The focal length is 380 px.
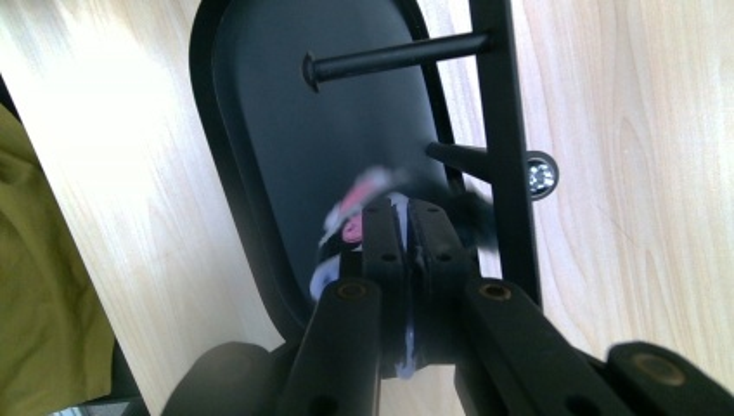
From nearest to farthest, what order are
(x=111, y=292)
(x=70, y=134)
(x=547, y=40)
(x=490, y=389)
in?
(x=490, y=389) < (x=547, y=40) < (x=70, y=134) < (x=111, y=292)

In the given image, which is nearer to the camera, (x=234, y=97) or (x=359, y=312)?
(x=359, y=312)

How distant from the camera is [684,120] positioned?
0.834 feet

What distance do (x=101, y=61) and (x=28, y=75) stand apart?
5.6cm

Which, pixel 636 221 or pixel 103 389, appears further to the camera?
pixel 103 389

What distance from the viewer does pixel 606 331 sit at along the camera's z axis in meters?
0.290

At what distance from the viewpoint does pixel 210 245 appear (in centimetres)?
29.1

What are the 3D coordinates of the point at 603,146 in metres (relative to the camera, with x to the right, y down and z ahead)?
(0.165, -0.043, 0.261)

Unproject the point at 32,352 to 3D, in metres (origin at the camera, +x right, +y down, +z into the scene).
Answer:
(-0.320, 0.139, 0.358)

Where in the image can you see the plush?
(364,196)

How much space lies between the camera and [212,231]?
0.288m

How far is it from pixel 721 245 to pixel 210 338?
15.52 inches

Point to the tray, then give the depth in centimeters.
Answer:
(217, 130), 26.9 centimeters

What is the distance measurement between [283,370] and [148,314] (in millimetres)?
304

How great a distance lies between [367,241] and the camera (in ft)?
0.291

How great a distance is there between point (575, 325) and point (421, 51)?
0.283 metres

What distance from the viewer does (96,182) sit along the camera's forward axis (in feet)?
0.935

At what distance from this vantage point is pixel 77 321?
0.354m

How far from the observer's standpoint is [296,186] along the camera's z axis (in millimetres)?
276
